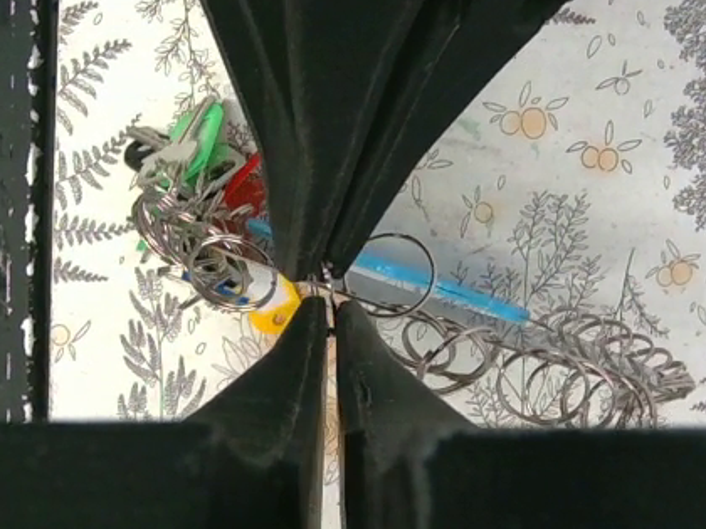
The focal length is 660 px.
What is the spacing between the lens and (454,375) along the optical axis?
0.285 metres

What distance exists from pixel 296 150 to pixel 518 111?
18.2 cm

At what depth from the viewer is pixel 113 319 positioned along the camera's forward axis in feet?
0.881

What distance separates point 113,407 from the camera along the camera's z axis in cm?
27.4

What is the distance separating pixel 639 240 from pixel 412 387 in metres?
0.225

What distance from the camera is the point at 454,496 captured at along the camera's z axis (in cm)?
3.7

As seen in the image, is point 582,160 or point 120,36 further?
point 582,160

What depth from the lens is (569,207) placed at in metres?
0.281

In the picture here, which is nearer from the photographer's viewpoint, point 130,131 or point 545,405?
point 130,131

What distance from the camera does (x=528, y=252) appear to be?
0.282 meters

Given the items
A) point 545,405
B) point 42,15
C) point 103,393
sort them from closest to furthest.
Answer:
1. point 42,15
2. point 103,393
3. point 545,405

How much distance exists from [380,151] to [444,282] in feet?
0.565

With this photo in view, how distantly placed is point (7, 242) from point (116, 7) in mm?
104

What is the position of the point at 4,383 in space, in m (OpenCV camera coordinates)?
(-0.143, 0.049, 0.267)

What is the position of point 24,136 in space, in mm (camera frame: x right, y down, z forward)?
(-130, -51, 254)

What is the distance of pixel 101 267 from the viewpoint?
26.5 cm

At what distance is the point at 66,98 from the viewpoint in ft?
0.835

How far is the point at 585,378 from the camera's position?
0.292 meters

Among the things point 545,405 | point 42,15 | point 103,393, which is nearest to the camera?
point 42,15

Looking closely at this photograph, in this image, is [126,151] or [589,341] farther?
[589,341]

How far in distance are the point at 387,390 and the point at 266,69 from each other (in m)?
0.065

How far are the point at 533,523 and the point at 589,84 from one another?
0.897 feet

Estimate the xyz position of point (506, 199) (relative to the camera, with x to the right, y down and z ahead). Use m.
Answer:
(0.065, -0.028, 0.278)
